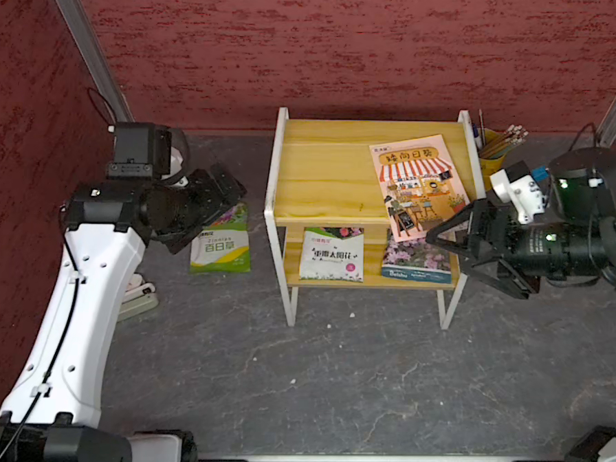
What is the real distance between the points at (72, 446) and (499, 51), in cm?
101.0
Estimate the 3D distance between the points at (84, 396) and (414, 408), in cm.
57.4
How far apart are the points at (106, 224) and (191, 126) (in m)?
0.805
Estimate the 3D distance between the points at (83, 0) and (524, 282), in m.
0.968
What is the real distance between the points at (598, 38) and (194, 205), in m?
0.909
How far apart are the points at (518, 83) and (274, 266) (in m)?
0.742
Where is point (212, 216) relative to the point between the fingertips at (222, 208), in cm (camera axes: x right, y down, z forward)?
1.1, 0.6, -10.1
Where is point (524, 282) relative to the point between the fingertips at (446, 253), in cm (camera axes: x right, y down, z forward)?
7.1, 2.2, -7.1
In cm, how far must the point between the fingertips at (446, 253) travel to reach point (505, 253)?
10.8
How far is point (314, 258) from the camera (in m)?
0.823
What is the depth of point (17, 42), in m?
0.849
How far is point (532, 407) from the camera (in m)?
0.838
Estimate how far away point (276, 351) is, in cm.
89.4
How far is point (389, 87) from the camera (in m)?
1.167
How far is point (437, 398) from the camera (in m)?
0.842
